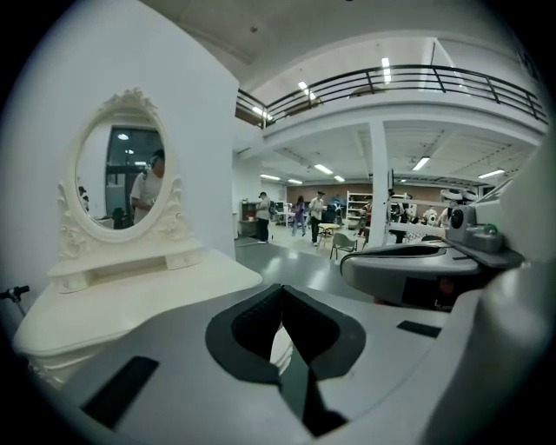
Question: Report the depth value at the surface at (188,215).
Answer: 627 mm.

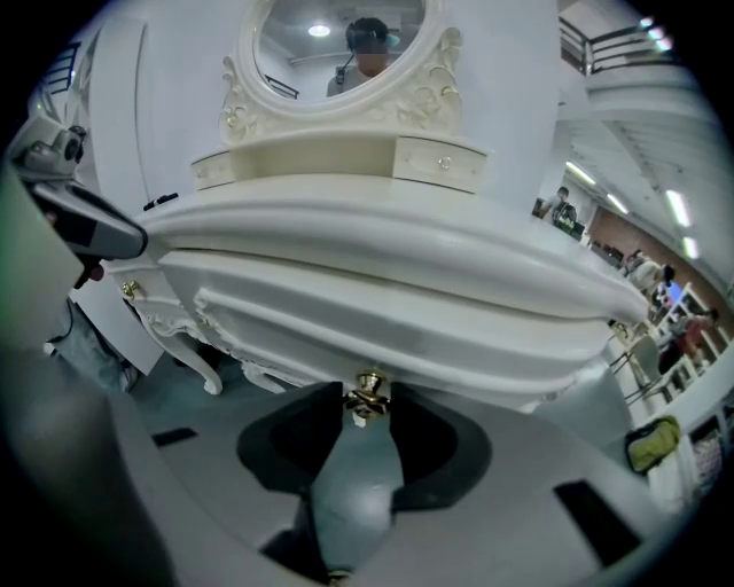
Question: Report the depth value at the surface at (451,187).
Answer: 273 mm.

